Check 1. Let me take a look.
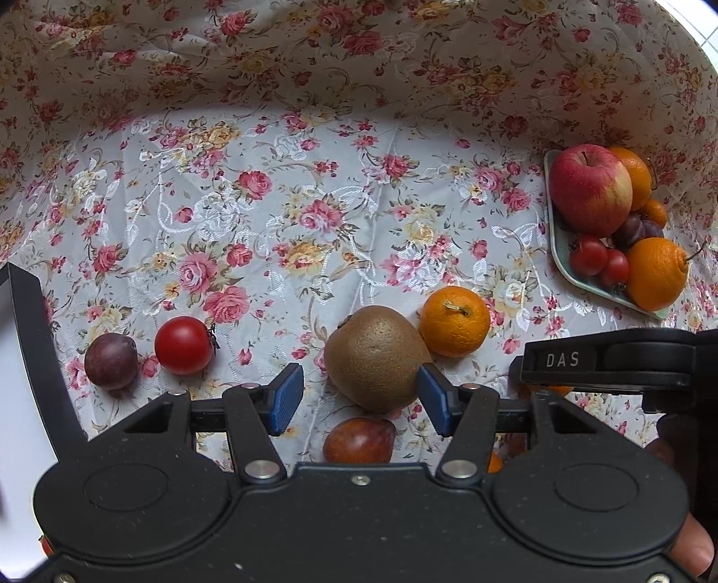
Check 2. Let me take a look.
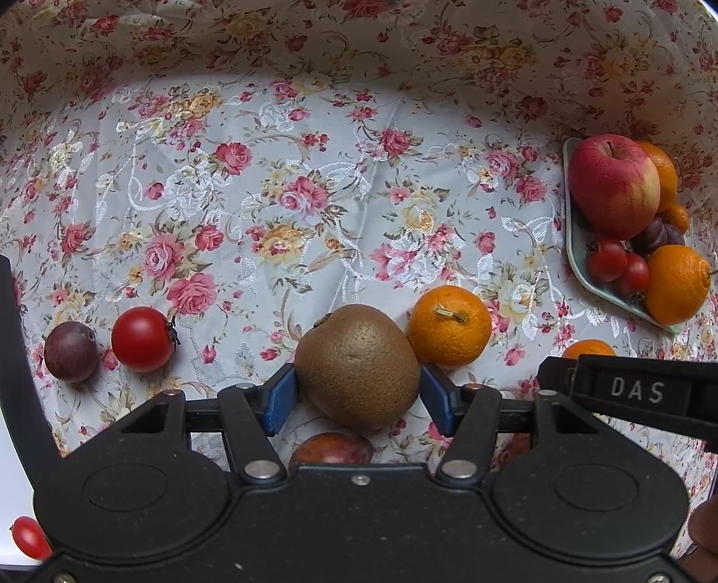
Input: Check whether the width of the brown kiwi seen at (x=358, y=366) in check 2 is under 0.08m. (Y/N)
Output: Y.
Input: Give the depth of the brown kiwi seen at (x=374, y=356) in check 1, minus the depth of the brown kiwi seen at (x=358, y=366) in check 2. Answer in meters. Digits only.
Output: 0.021
